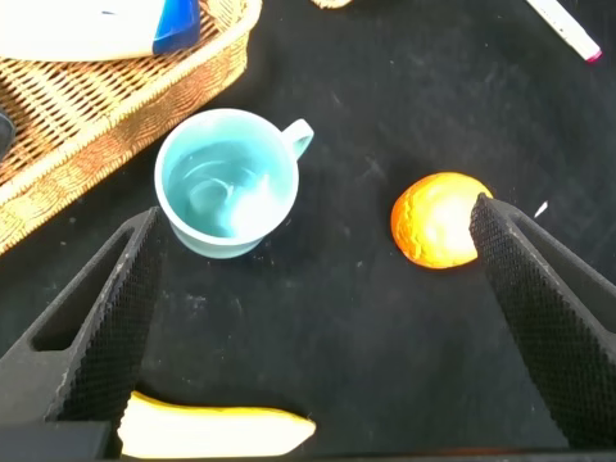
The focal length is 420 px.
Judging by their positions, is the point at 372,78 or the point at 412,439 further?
the point at 372,78

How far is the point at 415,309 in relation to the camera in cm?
34.1

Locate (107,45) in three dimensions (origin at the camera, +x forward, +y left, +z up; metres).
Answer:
(0.291, 0.146, 0.135)

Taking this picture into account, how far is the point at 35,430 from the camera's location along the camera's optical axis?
57mm

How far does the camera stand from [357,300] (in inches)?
12.97

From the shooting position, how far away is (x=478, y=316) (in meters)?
0.355

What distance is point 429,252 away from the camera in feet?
0.987

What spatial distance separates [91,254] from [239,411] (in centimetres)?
15.0

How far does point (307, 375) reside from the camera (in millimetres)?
307

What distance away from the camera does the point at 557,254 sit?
9.5 cm

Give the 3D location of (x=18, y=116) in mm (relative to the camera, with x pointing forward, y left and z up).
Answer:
(284, 209, 83)

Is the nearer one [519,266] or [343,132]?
[519,266]

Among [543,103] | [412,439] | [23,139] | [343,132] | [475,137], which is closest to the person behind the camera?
[23,139]

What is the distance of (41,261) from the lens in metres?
0.277

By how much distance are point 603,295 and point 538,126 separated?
0.389m

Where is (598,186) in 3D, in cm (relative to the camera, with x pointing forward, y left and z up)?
(42.1, -28.5, 4.4)

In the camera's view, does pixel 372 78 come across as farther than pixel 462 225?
Yes

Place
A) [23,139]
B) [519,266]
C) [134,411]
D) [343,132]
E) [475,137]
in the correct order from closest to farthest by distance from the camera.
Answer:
[519,266]
[134,411]
[23,139]
[343,132]
[475,137]

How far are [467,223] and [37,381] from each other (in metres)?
0.278

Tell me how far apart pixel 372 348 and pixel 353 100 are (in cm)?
21.1

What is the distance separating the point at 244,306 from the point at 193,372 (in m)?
0.059

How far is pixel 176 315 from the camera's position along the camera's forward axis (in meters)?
0.293

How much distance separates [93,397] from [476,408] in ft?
1.099
